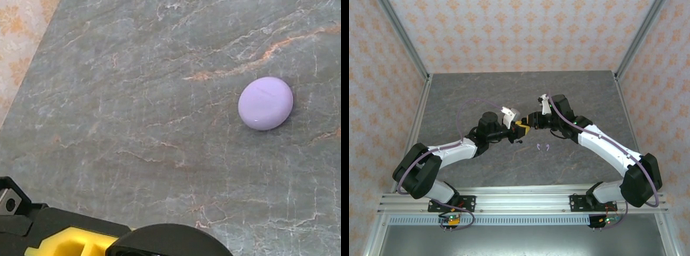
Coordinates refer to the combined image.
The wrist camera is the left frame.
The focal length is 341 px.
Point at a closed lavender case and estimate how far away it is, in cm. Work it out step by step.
Position in the image: (266, 103)
Edges: (245, 123), (286, 82)
Size in pixels = √((286 - 245)² + (123 - 82)²) = 58 px
Actual size ≈ 4.9 cm
Depth = focal length · actual size / size in pixels = 341 · 4.9 / 58 = 28.8 cm
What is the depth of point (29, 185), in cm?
49.3
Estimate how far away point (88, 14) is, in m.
0.55
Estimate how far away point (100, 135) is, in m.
0.44
